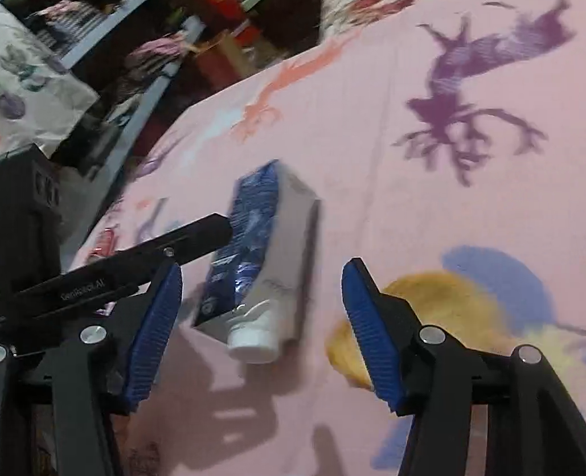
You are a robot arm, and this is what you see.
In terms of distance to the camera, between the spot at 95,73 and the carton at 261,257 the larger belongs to the spot at 95,73.
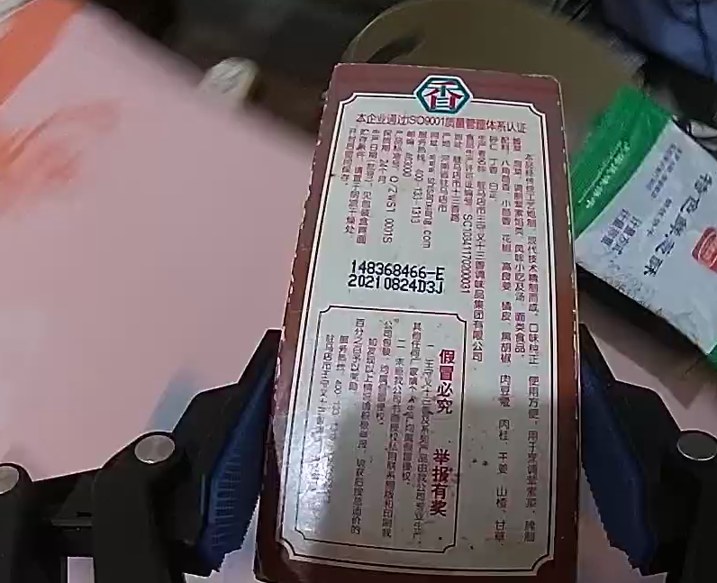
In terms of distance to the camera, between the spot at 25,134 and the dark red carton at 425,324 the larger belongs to the spot at 25,134.
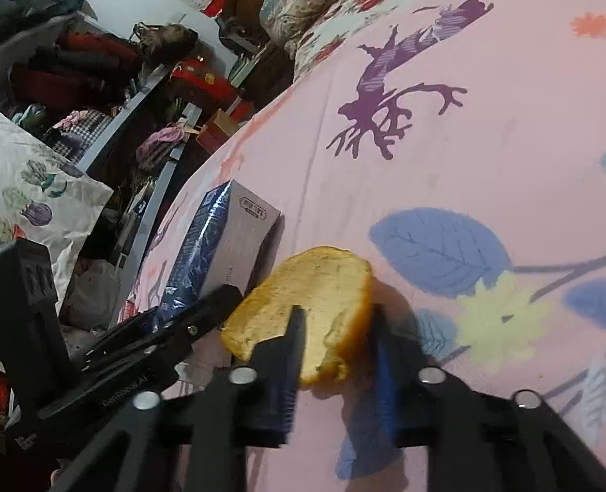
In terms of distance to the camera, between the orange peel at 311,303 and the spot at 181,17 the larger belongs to the spot at 181,17.
